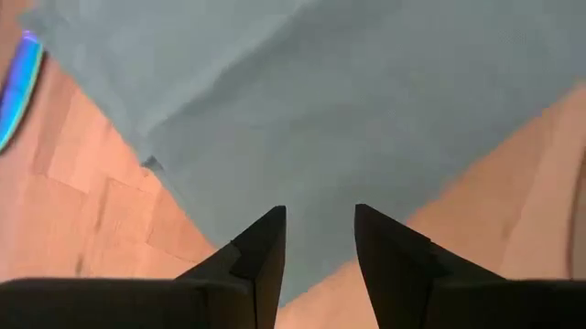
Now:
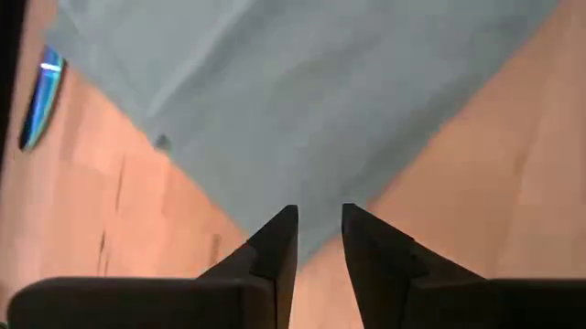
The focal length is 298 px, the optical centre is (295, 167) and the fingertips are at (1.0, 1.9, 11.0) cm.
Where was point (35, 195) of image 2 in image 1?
[0, 204]
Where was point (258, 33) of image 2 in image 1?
[263, 73]
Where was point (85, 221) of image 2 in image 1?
[60, 240]
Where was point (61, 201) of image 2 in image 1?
[32, 215]
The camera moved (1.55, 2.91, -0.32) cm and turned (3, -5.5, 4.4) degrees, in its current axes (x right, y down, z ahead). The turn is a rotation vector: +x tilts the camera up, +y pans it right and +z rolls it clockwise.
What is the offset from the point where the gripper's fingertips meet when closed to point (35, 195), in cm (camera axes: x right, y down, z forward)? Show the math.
In image 1: (0, 204)
Lens distortion: small
Corrected for the turn = (0, 204) rotated by (-3, 5.5, -4.4) degrees = (53, 236)
Disparity in y = 236 - 195 = 41 px
Pixels from centre = 236 - 167 = 69 px
Depth = (focal length * move down - pixels from centre * move ahead) / disparity = (298 * 2.91 - 69 * (-0.32)) / 41 = (867.18 - (-22.08)) / 41 = 889.26 / 41 = 21.7 cm
Right of the camera ~ -19.3 cm
Down from the camera ~ 2.1 cm
Offset = (right, down, depth) - fingertips = (-19.3, 2.1, 21.7) - (1.0, 1.9, 11.0) = (-20.3, 0.2, 10.7) cm
Would closing now pinch that exact spot? no
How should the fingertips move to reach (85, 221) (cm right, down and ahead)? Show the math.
In image 1: (60, 240)
Lens distortion: small
Corrected for the turn = (60, 240) rotated by (-3, 5.5, -4.4) degrees = (107, 267)
Disparity in y = 267 - 221 = 46 px
Pixels from centre = 267 - 167 = 100 px
Depth = (focal length * move down - pixels from centre * move ahead) / disparity = (298 * 2.91 - 100 * (-0.32)) / 46 = (867.18 - (-32)) / 46 = 899.18 / 46 = 19.5 cm
Right of the camera ~ -14.0 cm
Down from the camera ~ 3.6 cm
Offset = (right, down, depth) - fingertips = (-14.0, 3.6, 19.5) - (1.0, 1.9, 11.0) = (-15.0, 1.7, 8.5) cm
Would closing now pinch that exact spot? no
